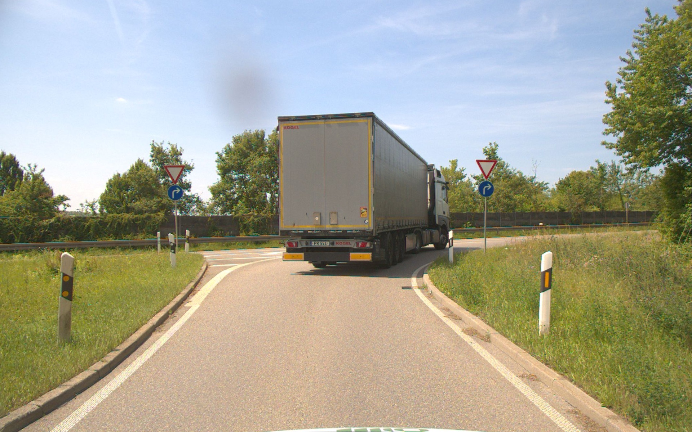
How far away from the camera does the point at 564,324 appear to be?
299 inches

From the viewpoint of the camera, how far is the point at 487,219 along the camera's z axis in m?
50.2

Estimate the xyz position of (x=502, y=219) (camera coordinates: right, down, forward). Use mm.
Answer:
(13357, 579, 51381)

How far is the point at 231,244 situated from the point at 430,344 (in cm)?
3069

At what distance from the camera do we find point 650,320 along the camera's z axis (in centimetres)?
756

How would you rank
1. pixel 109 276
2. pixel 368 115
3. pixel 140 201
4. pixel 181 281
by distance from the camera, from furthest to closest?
pixel 140 201 > pixel 368 115 > pixel 109 276 > pixel 181 281

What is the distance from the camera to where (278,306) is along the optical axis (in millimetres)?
9926

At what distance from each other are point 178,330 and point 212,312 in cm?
144

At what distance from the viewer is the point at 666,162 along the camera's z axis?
863 inches

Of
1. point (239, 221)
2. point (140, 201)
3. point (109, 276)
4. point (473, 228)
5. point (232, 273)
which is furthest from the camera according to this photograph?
point (140, 201)

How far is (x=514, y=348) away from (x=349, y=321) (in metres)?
2.74

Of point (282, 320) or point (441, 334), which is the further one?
point (282, 320)

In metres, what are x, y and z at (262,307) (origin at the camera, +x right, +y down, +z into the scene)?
(-1.45, 1.49, 9.52)

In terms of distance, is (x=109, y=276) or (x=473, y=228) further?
(x=473, y=228)

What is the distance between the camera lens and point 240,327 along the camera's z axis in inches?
318

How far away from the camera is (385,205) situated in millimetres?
15942

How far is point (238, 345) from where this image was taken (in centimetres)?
696

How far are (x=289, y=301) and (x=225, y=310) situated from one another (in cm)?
134

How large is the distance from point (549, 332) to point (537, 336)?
217 millimetres

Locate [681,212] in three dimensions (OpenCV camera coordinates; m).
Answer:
(12.05, 0.00, 21.24)

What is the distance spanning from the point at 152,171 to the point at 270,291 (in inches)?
1489

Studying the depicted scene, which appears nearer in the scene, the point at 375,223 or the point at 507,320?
the point at 507,320

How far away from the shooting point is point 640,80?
21254 millimetres
